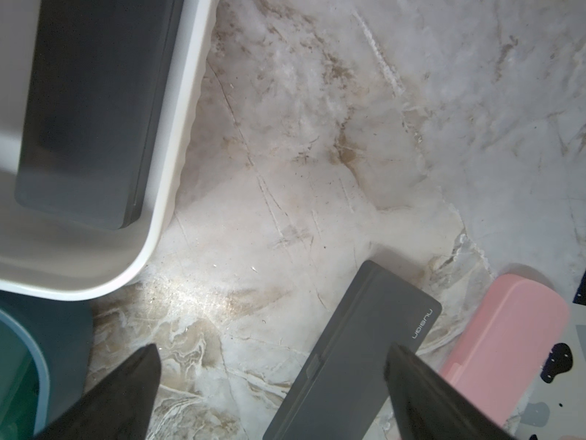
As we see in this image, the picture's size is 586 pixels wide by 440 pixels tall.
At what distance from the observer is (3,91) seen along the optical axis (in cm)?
15.4

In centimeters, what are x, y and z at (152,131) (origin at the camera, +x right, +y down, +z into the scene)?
(-9.3, -5.5, 15.6)

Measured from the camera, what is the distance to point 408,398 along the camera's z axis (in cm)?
8.5

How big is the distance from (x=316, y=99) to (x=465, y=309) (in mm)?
232

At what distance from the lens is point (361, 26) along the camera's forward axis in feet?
0.638

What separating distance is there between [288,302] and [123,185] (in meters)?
0.154

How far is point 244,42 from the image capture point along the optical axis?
181 mm

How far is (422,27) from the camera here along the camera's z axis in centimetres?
20.3

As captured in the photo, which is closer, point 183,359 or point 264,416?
point 183,359

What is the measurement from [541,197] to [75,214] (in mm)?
386

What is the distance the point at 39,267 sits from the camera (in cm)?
13.7

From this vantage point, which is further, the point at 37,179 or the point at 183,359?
the point at 183,359

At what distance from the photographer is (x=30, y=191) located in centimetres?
14.5

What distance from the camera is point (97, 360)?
197 mm

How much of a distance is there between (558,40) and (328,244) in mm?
252

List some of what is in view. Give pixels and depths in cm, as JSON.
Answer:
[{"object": "loose black case", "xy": [345, 361], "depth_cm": 20.9}, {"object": "marble table", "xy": [308, 153], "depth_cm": 20.2}, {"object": "loose pink case", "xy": [506, 327], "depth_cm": 24.3}]

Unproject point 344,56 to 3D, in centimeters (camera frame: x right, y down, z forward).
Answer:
(3.9, -11.9, 19.6)

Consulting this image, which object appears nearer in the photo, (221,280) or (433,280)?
(221,280)
